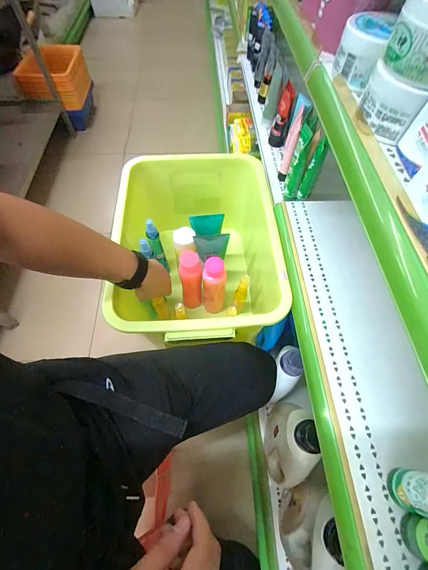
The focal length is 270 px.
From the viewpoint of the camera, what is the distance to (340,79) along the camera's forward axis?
36.9 cm

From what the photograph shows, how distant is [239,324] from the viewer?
51.3 centimetres

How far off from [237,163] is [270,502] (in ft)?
2.958

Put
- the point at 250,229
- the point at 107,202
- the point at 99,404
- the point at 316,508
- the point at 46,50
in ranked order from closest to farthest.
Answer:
the point at 99,404 → the point at 316,508 → the point at 250,229 → the point at 46,50 → the point at 107,202

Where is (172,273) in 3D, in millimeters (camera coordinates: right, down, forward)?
(-133, -36, 870)

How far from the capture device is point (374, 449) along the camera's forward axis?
41.1cm

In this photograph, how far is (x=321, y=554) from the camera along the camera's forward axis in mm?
508

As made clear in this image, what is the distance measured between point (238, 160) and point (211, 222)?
0.637 ft

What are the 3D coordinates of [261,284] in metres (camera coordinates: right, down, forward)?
(0.147, -0.001, 0.847)

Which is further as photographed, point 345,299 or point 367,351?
point 345,299

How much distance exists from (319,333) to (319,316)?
0.033 meters

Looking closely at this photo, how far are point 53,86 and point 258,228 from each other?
1.496 metres

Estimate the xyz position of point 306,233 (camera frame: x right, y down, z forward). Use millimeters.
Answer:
(207, -115, 611)

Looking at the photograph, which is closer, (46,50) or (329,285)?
(329,285)

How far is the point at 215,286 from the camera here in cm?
69.3

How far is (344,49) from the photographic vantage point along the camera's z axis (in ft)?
1.157

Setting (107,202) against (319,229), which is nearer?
(319,229)

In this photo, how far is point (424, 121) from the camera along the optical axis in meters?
0.267

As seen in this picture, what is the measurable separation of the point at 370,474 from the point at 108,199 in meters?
2.033

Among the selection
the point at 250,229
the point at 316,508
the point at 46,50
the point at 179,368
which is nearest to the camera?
the point at 179,368

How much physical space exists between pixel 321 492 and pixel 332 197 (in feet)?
2.184

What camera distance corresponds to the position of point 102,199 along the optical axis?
1.941 m

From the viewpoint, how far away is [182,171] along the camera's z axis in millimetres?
780
